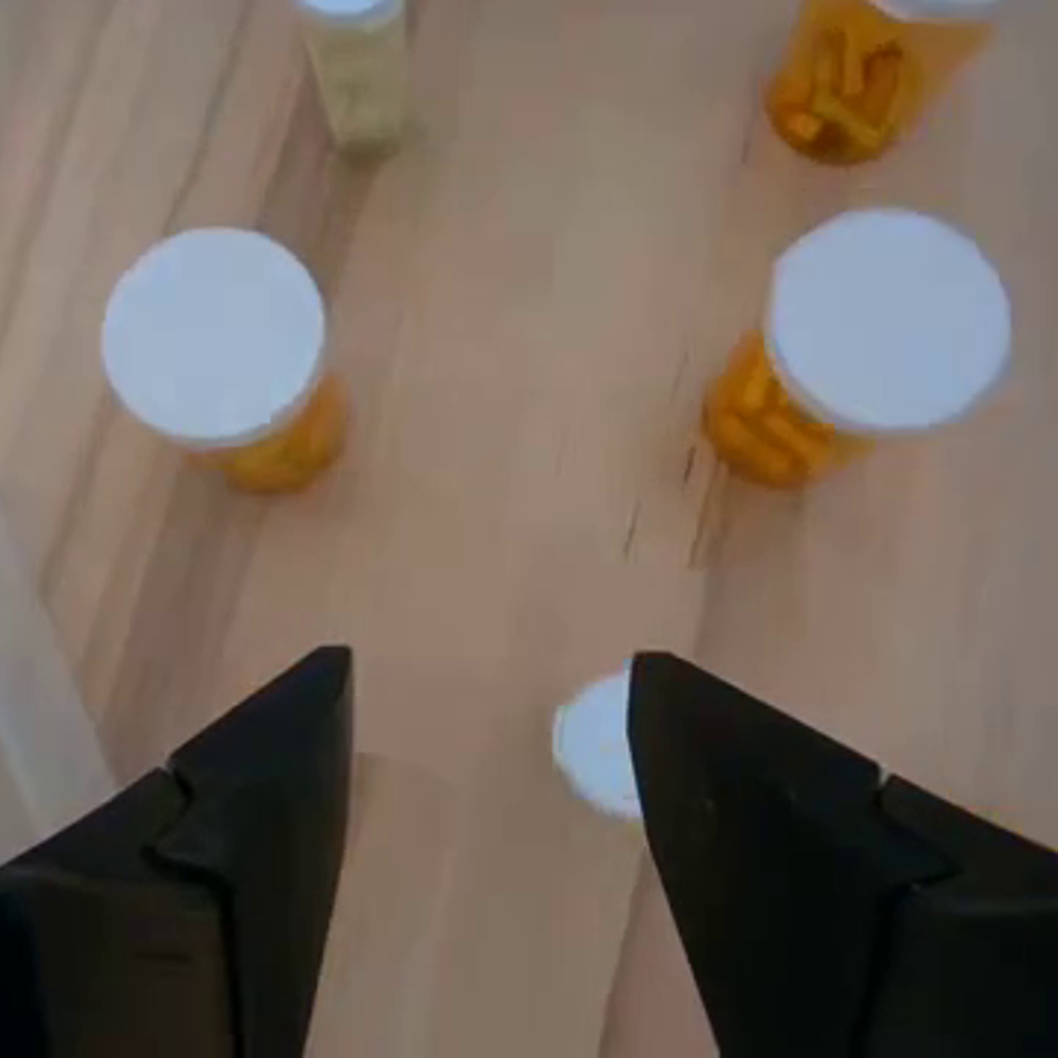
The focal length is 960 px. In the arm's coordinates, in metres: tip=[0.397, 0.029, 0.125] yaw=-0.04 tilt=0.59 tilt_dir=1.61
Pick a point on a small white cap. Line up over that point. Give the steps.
Small white cap: pixel (592, 745)
Where the gripper would land: (489, 741)
Error right in the picture ≈ 0.019 m
Error up in the picture ≈ -0.002 m
Picture right, in the arm's axes = (cos(yaw), sin(yaw)) = (cos(-0.04), sin(-0.04)) = (0.999, -0.040)
Picture up, in the arm's axes = (-sin(yaw), cos(yaw)) = (0.040, 0.999)
Move = error right × picture right + error up × picture up = 0.019 × (0.999, -0.040) + (-0.002) × (0.040, 0.999) = (0.019, -0.003) m
New position = tip + move = (0.397, 0.029) + (0.019, -0.003) = (0.416, 0.026) m
Length of the move = √(0.019² + (-0.003)²) = 0.019 m
Lined up before the move (within 0.02 m)? 0.019 < 0.02, so yes
